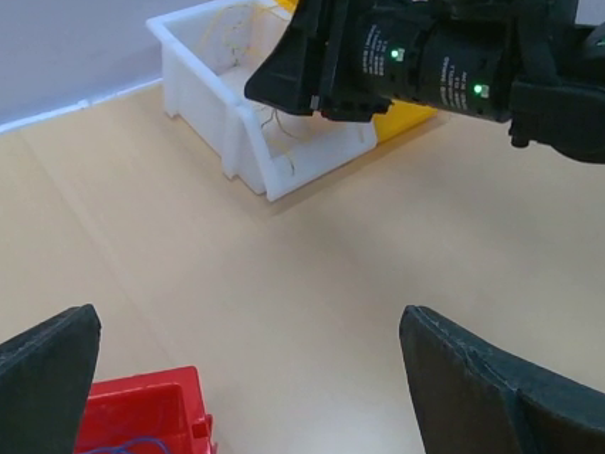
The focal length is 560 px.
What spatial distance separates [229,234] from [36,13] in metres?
0.226

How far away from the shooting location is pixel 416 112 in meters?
0.516

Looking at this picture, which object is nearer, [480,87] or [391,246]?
[480,87]

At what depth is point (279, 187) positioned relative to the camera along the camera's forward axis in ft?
1.421

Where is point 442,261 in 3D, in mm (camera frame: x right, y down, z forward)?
(113, 29, 457)

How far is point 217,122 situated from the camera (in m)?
0.452

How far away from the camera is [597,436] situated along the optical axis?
0.064 meters

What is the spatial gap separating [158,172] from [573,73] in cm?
31.5

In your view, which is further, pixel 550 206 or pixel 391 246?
pixel 550 206

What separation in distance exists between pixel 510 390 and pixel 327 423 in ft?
0.939

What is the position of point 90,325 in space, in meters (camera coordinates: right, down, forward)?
(-0.056, 0.026, 0.141)

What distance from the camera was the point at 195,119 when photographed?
0.484m

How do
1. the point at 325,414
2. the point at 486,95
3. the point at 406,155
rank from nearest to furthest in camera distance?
the point at 486,95
the point at 325,414
the point at 406,155

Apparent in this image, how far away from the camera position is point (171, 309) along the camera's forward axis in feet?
1.265

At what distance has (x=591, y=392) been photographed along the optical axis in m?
0.089

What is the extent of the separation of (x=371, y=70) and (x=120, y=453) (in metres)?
0.274

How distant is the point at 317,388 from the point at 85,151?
10.86 inches

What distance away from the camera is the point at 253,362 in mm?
372

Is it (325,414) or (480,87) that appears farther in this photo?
(325,414)

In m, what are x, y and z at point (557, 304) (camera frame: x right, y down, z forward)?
(0.203, 0.062, 0.451)

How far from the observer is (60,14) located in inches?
17.19

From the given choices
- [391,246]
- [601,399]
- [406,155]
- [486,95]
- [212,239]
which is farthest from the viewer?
[406,155]

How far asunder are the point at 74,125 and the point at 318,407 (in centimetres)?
32.0
